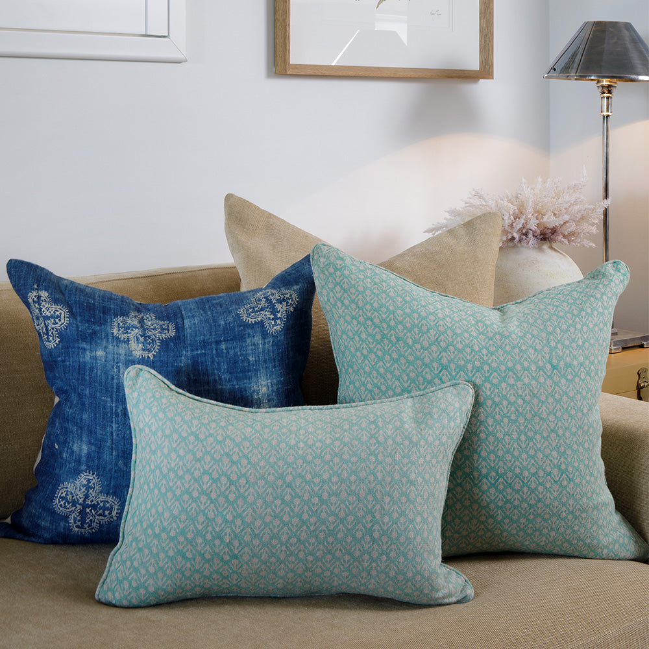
**Between the cream ceramic vase near (531, 270) and the lamp stem near (606, 130), how far is it?**
around 0.38m

**hey which is further back, the lamp stem or the beige linen cushion near (416, 264)**
the lamp stem

